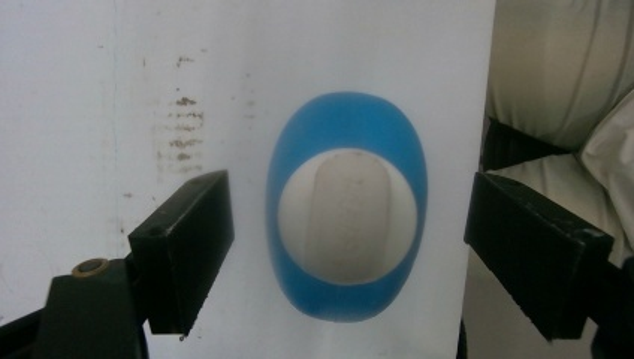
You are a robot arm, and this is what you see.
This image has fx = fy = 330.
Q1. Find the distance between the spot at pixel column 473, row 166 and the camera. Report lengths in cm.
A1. 25 centimeters

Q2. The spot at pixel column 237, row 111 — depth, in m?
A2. 0.26 meters

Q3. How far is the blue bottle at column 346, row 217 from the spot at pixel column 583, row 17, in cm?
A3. 42 centimeters

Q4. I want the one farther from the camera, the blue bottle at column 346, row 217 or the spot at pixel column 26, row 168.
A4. the spot at pixel column 26, row 168

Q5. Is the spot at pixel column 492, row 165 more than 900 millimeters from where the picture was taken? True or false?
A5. false

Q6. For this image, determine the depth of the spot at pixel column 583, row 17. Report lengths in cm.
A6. 34 centimeters

